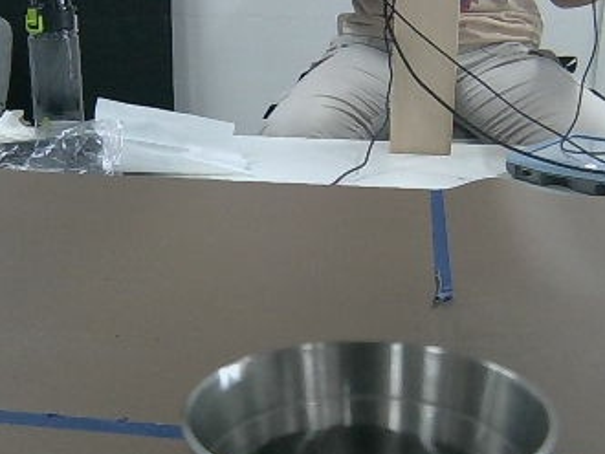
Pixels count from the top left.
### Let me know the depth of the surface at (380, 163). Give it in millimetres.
1243mm

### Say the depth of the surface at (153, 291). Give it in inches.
19.2in

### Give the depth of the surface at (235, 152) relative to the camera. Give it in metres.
1.225m

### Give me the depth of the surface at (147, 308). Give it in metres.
0.464m

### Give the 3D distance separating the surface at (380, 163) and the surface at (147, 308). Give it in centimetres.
81.6cm

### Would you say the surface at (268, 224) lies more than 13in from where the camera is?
yes

